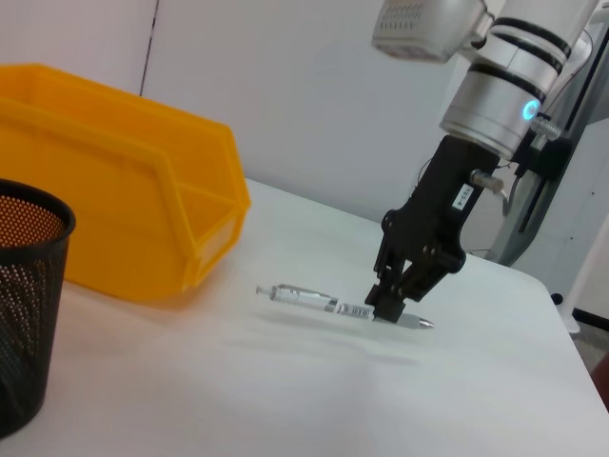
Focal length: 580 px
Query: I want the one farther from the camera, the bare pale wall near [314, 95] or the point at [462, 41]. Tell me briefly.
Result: the bare pale wall near [314, 95]
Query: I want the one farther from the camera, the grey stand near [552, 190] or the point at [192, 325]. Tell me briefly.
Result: the grey stand near [552, 190]
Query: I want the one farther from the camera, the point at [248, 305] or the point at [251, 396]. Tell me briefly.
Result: the point at [248, 305]
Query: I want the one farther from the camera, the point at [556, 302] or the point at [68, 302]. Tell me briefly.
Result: the point at [556, 302]
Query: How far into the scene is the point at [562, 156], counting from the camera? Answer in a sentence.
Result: I'd estimate 1812mm.
